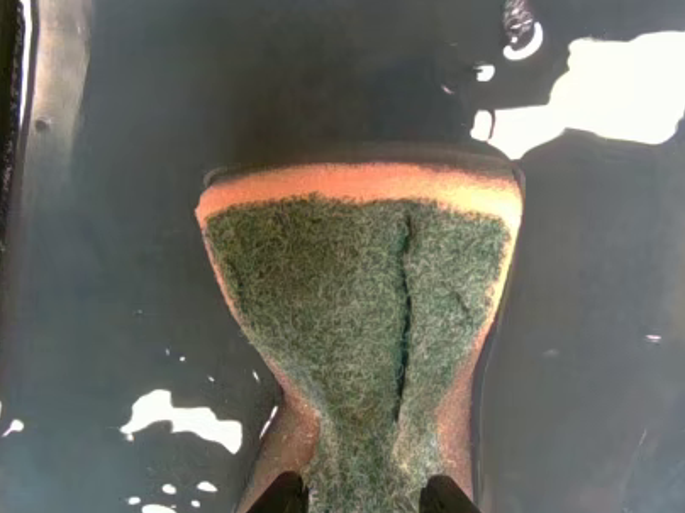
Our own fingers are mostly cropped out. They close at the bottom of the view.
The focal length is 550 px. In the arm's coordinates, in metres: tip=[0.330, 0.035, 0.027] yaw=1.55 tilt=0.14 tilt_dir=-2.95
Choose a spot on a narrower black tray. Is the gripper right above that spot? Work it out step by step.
Narrower black tray: pixel (668, 305)
Spot straight below the gripper: (359, 500)
Error right in the image ≈ 0.061 m
Error up in the image ≈ 0.028 m
Image right, in the arm's axes = (cos(yaw), sin(yaw)) = (cos(1.55), sin(1.55)) = (0.021, 1.000)
Image up, in the arm's axes = (-sin(yaw), cos(yaw)) = (-1.000, 0.021)
Move = error right * image right + error up * image up = 0.061 * (0.021, 1.000) + 0.028 * (-1.000, 0.021) = (-0.027, 0.062) m
Goal = tip + move = (0.330, 0.035) + (-0.027, 0.062) = (0.303, 0.097) m
Length of the move = sqrt((-0.027)^2 + 0.062^2) = 0.068 m
Lined up (within 0.02 m)? 0.068 >= 0.02, so no
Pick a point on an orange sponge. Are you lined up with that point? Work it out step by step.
Orange sponge: pixel (363, 290)
Spot straight below the gripper: (359, 500)
Error right in the image ≈ 0.001 m
Error up in the image ≈ 0.037 m
Image right, in the arm's axes = (cos(yaw), sin(yaw)) = (cos(1.55), sin(1.55)) = (0.021, 1.000)
Image up, in the arm's axes = (-sin(yaw), cos(yaw)) = (-1.000, 0.021)
Move = error right * image right + error up * image up = 0.001 * (0.021, 1.000) + 0.037 * (-1.000, 0.021) = (-0.037, 0.002) m
Goal = tip + move = (0.330, 0.035) + (-0.037, 0.002) = (0.293, 0.037) m
Length of the move = sqrt((-0.037)^2 + 0.002^2) = 0.037 m
Lined up (within 0.02 m)? 0.037 >= 0.02, so no
